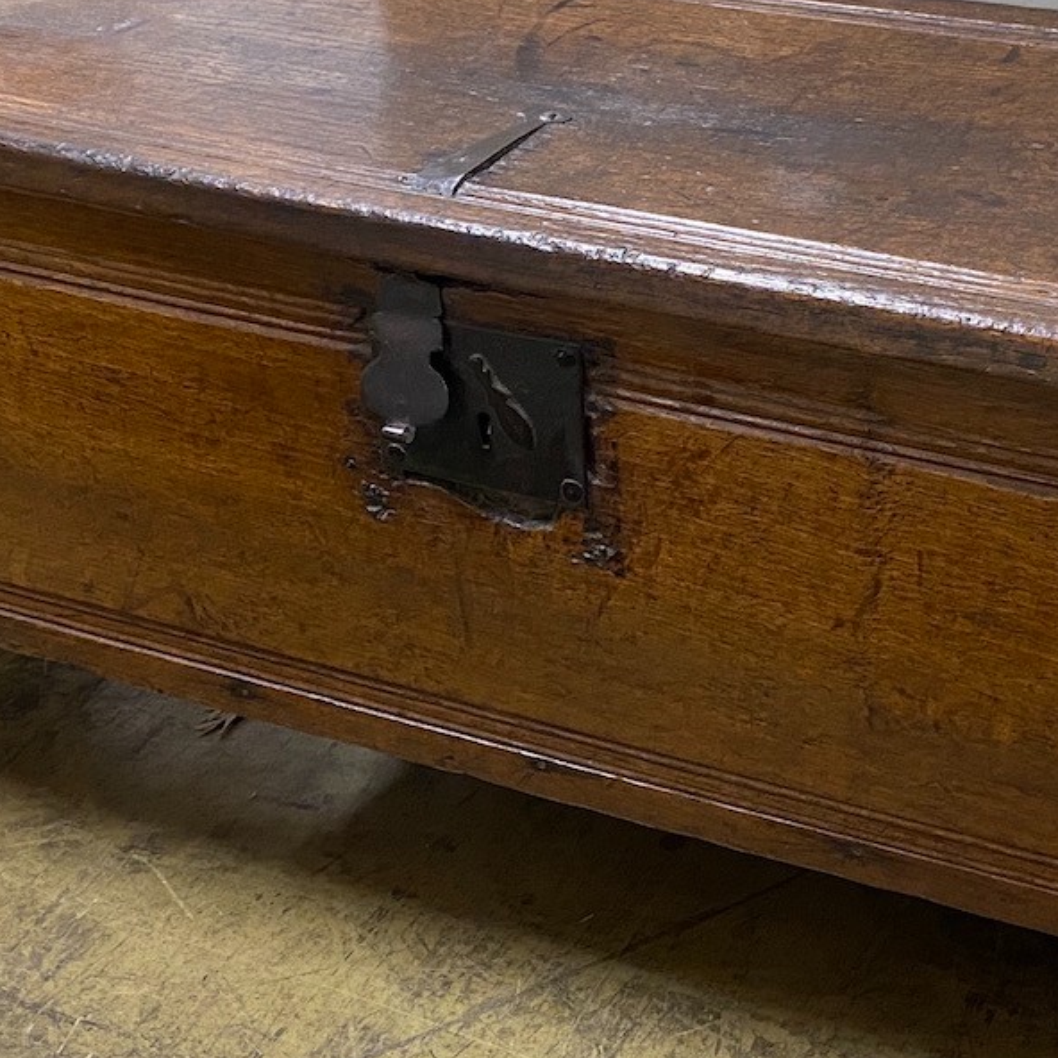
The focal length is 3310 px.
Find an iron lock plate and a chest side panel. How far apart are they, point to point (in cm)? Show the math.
Iron lock plate: pixel (476, 406), depth ≈ 149.7 cm
Chest side panel: pixel (746, 603), depth ≈ 150.2 cm
Offset across the image ≈ 15.1 cm
Depth offset = 150.2 - 149.7 = 0.5 cm
Distance = √(offset across the image² + depth offset²) = √(15.1² + 0.5²) = 15.1 cm
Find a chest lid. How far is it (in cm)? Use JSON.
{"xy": [848, 177], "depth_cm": 148.3}
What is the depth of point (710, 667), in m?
1.529
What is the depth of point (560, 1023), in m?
1.701
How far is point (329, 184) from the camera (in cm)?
146.9
